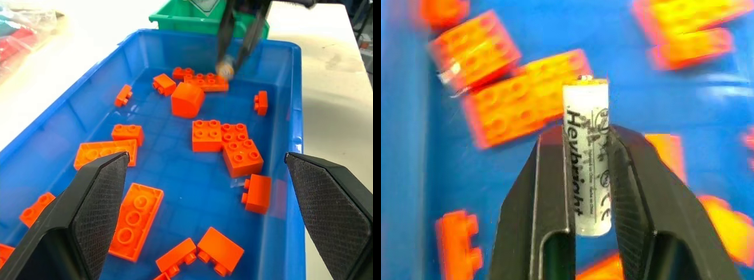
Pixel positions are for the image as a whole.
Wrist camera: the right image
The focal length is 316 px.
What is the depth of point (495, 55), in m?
0.146
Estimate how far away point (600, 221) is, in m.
0.095
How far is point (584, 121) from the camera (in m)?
0.089
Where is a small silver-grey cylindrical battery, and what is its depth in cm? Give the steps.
Position in the image: (587, 157)
Endpoints: (585, 78), (589, 236)
Apparent span = √((589 − 585)² + (236 − 78)²) = 158 px
Physical span ≈ 4.8 cm
Distance = focal length × physical span / apparent span = 316 × 4.8 / 158 = 9.6 cm
